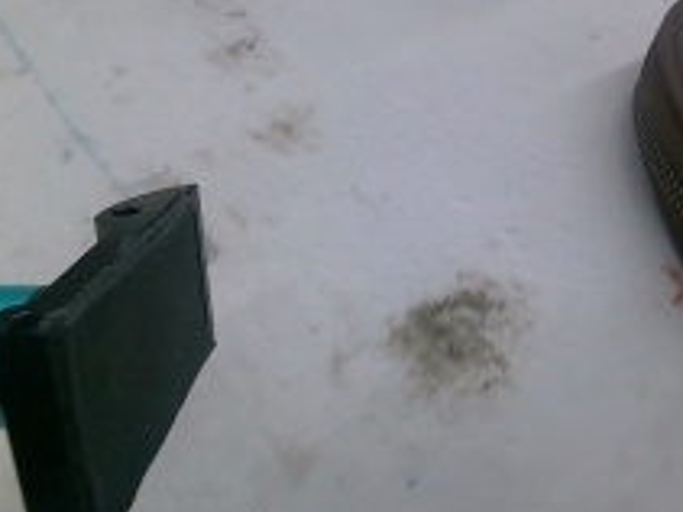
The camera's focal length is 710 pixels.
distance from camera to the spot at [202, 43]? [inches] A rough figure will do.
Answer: The depth is 8 inches.
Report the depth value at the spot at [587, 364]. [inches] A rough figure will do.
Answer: Looks like 6 inches.
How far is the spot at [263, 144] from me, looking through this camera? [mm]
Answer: About 189 millimeters.
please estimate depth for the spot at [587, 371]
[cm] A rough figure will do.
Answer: Looks like 15 centimeters.
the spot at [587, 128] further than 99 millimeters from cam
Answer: yes
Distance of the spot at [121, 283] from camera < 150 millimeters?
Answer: yes
